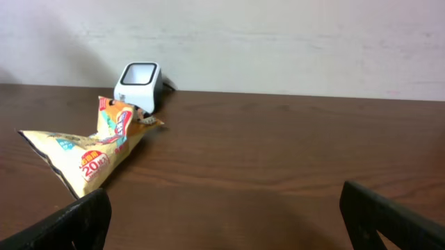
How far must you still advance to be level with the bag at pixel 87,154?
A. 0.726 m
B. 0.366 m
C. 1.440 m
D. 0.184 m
D
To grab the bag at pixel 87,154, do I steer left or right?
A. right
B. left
B
